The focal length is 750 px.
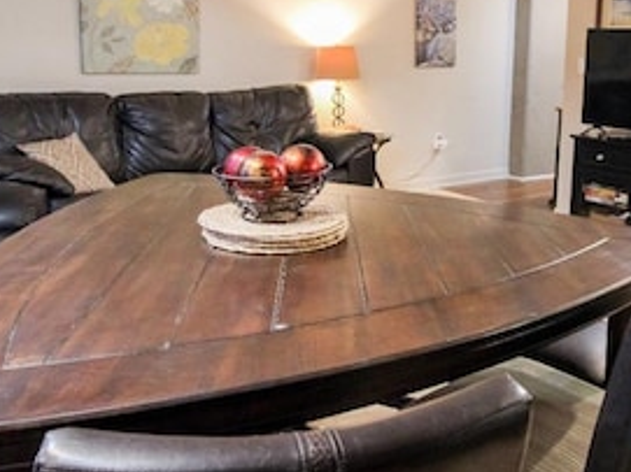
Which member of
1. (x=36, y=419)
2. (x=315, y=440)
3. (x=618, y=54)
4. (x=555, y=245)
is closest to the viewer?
(x=315, y=440)

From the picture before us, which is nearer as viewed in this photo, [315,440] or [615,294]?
[315,440]

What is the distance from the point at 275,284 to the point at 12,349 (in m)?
0.45

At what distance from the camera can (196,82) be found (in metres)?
5.42

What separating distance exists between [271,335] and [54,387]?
304 millimetres

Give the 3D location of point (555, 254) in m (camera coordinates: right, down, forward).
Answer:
(0.52, 0.04, 1.56)

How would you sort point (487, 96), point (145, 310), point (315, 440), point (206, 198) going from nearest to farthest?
point (315, 440) → point (145, 310) → point (206, 198) → point (487, 96)

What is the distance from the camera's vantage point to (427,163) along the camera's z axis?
677 cm

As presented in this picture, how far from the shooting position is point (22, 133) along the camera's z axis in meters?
4.45

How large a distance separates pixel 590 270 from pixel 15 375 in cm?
102

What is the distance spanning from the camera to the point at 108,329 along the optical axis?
3.97 feet

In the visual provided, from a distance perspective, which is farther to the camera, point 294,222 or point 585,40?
point 585,40

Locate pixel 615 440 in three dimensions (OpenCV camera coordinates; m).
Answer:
(0.45, 0.30, 1.10)

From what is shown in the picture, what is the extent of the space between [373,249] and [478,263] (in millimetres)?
241

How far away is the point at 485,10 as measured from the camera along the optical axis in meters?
6.79

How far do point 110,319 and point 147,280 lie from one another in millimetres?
209

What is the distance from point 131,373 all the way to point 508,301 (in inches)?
24.8

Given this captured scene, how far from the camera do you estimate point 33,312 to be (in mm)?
1297

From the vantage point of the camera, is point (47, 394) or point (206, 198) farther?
point (206, 198)

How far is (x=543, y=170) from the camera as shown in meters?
7.41

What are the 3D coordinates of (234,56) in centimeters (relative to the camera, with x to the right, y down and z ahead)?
(-59, -134, 554)

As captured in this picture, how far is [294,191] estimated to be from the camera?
170 centimetres

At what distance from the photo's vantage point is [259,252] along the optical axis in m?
1.60
